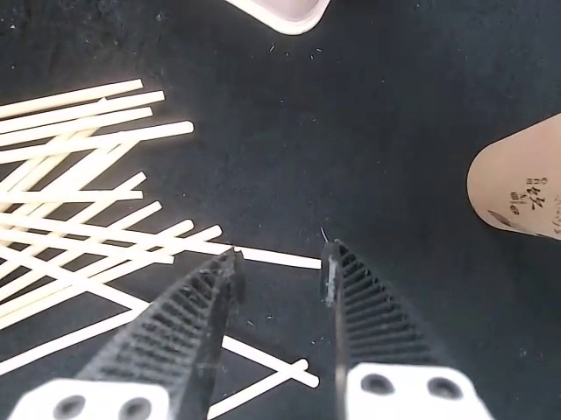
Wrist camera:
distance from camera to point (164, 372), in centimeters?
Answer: Relative to the camera, point (164, 372) sits at a depth of 8.3 centimeters.
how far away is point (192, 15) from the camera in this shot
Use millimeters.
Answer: The estimated depth of point (192, 15) from the camera is 211 millimeters.
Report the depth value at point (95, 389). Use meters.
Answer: The distance from the camera to point (95, 389) is 0.077 meters.
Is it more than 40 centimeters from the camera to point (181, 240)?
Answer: no
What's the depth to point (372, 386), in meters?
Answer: The range from the camera to point (372, 386) is 0.079 meters.
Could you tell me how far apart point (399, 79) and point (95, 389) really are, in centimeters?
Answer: The distance of point (399, 79) from point (95, 389) is about 20.5 centimeters.
